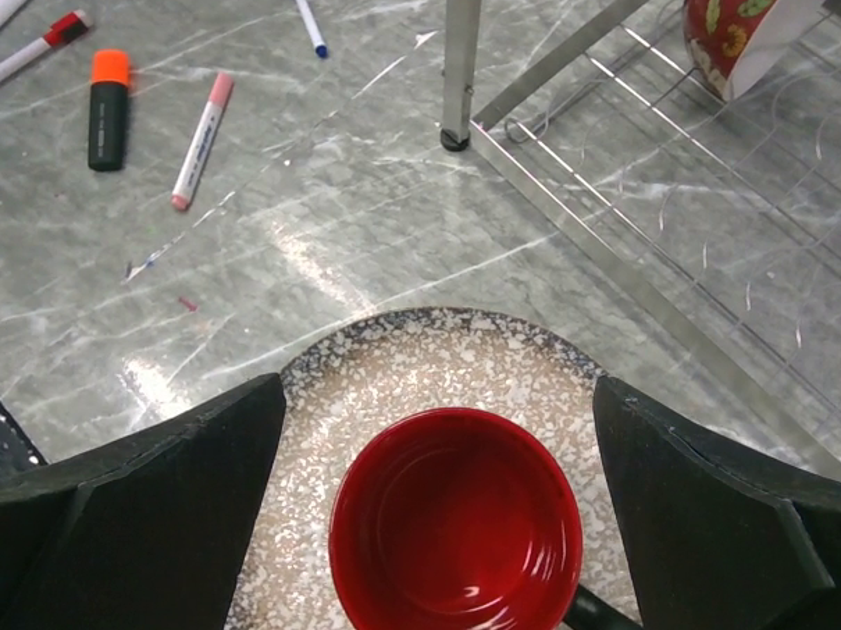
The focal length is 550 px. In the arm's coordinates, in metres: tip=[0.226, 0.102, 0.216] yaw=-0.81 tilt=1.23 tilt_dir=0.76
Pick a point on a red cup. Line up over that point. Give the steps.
Red cup: pixel (455, 545)
Where the gripper would land: (453, 460)
Error right in the image ≈ 0.001 m
Error up in the image ≈ -0.047 m
Image right, in the arm's axes = (cos(yaw), sin(yaw)) = (cos(-0.81), sin(-0.81)) = (0.689, -0.724)
Image up, in the arm's axes = (-sin(yaw), cos(yaw)) = (0.724, 0.689)
Move = error right * image right + error up * image up = 0.001 * (0.689, -0.724) + (-0.047) * (0.724, 0.689) = (-0.033, -0.033) m
Target = tip + move = (0.226, 0.102) + (-0.033, -0.033) = (0.193, 0.069) m
Distance to move = sqrt((-0.033)^2 + (-0.033)^2) = 0.047 m
Lined up before the move (within 0.02 m)? 0.047 >= 0.02, so no
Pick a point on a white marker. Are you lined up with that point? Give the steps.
White marker: pixel (196, 157)
Where the gripper would land: (453, 460)
Error right in the image ≈ -0.197 m
Error up in the image ≈ 0.226 m
Image right, in the arm's axes = (cos(yaw), sin(yaw)) = (cos(-0.81), sin(-0.81)) = (0.689, -0.724)
Image up, in the arm's axes = (-sin(yaw), cos(yaw)) = (0.724, 0.689)
Move = error right * image right + error up * image up = -0.197 * (0.689, -0.724) + 0.226 * (0.724, 0.689) = (0.028, 0.298) m
Target = tip + move = (0.226, 0.102) + (0.028, 0.298) = (0.254, 0.400) m
Distance to move = sqrt(0.028^2 + 0.298^2) = 0.299 m
Lined up (within 0.02 m)? 0.299 >= 0.02, so no
